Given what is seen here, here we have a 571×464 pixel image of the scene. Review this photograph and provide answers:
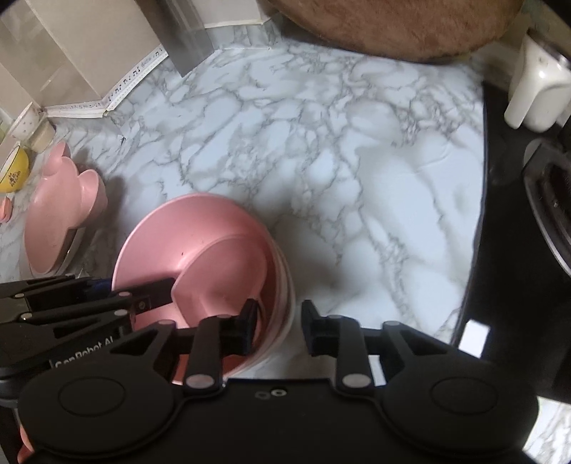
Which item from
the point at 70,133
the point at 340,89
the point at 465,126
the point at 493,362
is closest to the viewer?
the point at 493,362

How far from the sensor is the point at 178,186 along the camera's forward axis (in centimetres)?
28.6

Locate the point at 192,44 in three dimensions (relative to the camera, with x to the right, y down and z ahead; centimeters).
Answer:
(-15.8, -36.0, 36.4)

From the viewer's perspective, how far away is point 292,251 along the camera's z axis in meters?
0.232

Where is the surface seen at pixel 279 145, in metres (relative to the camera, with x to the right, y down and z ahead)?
(0.000, -0.108, 0.279)

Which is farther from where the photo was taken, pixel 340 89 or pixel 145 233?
pixel 340 89

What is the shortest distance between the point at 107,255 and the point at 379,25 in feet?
1.561

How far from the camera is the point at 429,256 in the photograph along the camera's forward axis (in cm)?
20.5

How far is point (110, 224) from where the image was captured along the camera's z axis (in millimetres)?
292

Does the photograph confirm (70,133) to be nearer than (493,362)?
No

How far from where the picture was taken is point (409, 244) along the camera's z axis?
21.3 centimetres

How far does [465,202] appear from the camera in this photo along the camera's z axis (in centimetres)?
21.5

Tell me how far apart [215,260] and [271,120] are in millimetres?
204

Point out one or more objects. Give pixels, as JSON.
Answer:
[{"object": "yellow bowl", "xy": [13, 175]}]

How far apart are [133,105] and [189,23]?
18.4 centimetres

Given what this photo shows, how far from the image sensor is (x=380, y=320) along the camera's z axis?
0.195 meters

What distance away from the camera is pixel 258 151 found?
0.923 ft

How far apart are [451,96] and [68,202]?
0.552 meters
